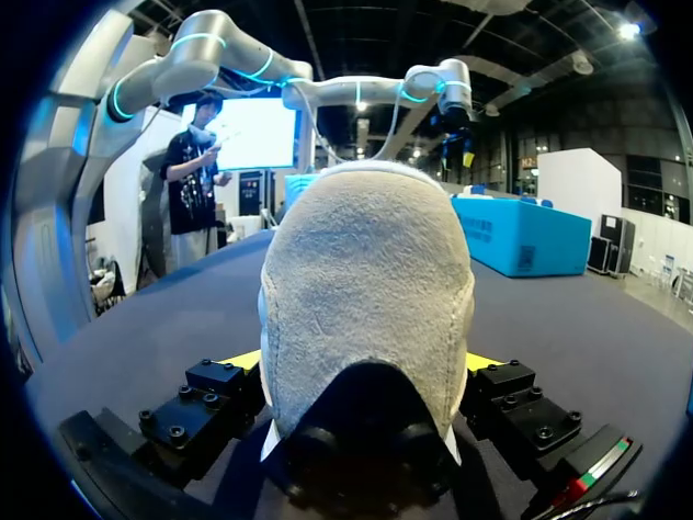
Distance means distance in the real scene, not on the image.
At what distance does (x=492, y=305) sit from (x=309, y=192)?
0.902ft

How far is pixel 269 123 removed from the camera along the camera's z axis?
1.613m

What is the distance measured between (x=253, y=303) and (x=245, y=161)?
5.869 ft

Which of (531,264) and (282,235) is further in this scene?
(531,264)

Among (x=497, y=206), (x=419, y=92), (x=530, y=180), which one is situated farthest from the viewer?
(x=530, y=180)

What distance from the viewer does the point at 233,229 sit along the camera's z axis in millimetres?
4117

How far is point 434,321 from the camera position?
0.177ft

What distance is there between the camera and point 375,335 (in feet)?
0.171

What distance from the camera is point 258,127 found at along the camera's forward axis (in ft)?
5.236

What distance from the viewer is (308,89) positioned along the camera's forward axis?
0.574 meters

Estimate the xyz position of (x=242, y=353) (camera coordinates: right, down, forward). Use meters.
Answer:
(-0.085, 0.075, 0.164)

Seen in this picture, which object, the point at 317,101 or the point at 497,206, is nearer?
the point at 497,206

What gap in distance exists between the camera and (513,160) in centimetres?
482.7

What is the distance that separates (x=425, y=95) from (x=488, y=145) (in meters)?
6.866

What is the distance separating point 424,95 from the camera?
57.0 centimetres

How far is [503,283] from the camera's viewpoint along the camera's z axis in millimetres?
318

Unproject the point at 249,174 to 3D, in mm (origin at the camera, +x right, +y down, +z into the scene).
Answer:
(-2129, -1851, 4485)

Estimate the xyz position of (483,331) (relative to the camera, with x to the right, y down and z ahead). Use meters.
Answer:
(0.133, 0.070, 0.190)

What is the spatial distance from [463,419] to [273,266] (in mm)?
131

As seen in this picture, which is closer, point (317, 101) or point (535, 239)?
point (535, 239)

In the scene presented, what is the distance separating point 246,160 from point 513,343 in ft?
6.553

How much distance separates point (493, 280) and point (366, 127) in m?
6.814

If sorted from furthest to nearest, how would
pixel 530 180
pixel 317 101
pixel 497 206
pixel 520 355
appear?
pixel 530 180 > pixel 317 101 > pixel 497 206 > pixel 520 355
